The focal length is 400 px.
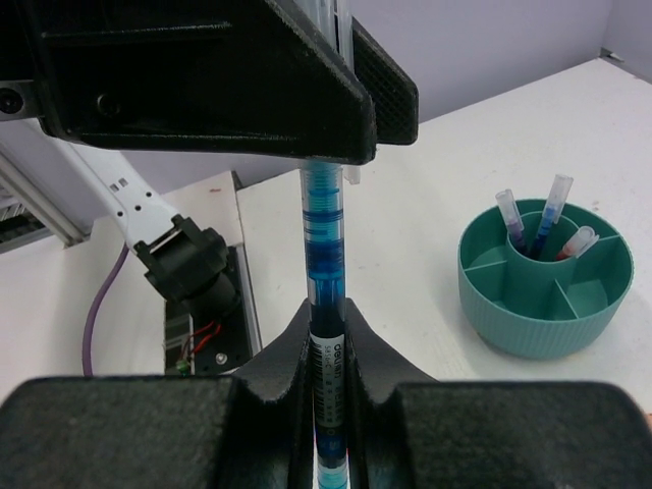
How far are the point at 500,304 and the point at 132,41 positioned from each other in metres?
0.410

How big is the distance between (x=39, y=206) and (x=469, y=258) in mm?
670

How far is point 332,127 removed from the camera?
7.3 centimetres

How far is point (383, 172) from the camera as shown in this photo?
25.42 inches

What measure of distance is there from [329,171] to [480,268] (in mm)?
325

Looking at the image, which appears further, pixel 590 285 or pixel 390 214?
pixel 390 214

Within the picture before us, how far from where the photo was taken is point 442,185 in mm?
595

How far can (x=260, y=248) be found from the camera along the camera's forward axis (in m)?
0.599

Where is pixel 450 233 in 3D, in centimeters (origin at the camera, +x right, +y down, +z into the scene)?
(15.5, -2.2, 53.3)

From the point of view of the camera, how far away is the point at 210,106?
8.2 cm

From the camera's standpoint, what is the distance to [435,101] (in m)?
0.739

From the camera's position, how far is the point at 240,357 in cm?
46.9

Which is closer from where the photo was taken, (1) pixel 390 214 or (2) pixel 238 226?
(1) pixel 390 214

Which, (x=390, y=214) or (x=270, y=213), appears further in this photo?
(x=270, y=213)

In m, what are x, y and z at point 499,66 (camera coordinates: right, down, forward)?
(0.304, -0.337, 0.728)

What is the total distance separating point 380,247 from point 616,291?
0.272 meters

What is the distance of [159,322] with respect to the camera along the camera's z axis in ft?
1.781
